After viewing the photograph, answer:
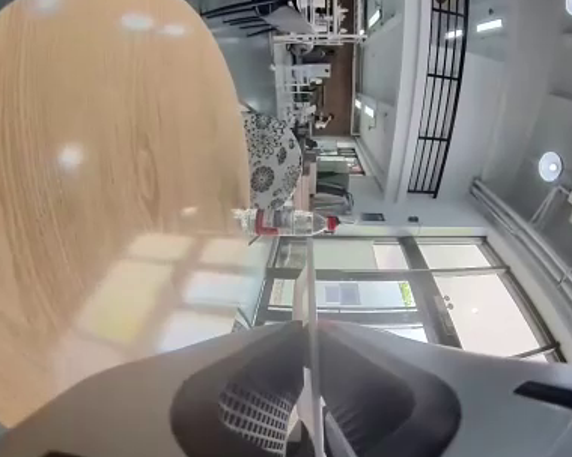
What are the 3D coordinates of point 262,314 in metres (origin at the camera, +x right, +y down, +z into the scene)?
(-0.318, 1.144, 2.932)

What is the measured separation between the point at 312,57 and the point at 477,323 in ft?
21.883

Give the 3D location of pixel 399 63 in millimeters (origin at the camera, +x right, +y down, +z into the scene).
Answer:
(1948, -2899, 3089)

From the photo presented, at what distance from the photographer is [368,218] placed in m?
3.822

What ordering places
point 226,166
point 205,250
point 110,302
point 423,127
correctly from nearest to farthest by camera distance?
point 110,302
point 205,250
point 226,166
point 423,127

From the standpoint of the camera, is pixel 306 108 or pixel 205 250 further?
pixel 306 108

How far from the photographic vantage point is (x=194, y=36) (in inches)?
9.51

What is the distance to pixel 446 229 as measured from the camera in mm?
3464

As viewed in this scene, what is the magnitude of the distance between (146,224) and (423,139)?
4.800 meters

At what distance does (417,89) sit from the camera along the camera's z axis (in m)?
3.061

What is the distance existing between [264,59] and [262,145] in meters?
3.381

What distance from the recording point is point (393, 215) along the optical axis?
3.848 metres

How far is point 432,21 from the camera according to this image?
251.1 centimetres

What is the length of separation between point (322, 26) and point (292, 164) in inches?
150.50

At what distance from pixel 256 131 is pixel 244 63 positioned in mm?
2390

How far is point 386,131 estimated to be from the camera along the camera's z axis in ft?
13.807

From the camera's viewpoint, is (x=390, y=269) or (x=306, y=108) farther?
(x=306, y=108)

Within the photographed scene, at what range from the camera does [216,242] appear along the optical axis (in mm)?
394

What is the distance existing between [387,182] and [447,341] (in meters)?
3.061

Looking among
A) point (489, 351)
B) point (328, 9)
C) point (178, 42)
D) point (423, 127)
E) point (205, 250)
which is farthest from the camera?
point (423, 127)

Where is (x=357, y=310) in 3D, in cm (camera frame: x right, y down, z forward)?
(91.2, 108.4, 279.4)

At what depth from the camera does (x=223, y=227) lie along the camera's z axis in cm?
42.3

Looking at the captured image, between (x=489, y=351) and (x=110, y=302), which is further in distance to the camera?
(x=489, y=351)
